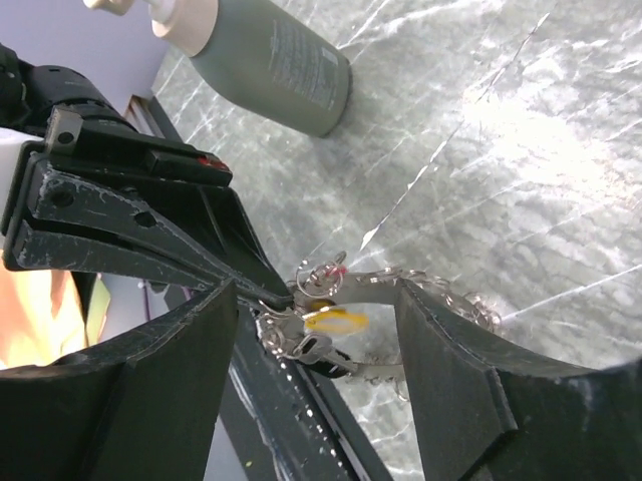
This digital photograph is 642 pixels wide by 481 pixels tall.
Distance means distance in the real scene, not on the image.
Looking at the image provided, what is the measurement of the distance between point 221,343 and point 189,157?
0.128 m

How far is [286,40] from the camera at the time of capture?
29.8 cm

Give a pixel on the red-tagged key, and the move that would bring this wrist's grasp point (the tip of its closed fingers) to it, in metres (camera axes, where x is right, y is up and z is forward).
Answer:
(335,270), offset (0.009, 0.003, 0.050)

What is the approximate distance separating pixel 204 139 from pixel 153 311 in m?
0.249

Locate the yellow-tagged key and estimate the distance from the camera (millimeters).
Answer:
(335, 321), 218 millimeters

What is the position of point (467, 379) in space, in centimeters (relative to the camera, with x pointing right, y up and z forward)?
(2.6, -2.6, 7.2)

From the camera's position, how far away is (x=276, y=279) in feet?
0.694

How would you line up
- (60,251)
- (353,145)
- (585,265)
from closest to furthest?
(60,251) → (585,265) → (353,145)

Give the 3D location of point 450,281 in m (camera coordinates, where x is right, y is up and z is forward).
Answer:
(0.088, -0.031, 0.283)

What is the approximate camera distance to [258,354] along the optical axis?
1.335ft

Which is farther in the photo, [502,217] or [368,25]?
[368,25]

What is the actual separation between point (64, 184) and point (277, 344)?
13.1 centimetres

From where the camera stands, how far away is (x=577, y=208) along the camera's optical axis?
0.776 feet

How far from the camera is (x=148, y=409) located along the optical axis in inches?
3.10

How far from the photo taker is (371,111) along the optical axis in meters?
0.345

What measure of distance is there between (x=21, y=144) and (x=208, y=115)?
14.90 inches

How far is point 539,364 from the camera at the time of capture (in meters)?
0.070

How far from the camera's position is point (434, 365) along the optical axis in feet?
0.313

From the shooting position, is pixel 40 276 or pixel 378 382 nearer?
pixel 378 382
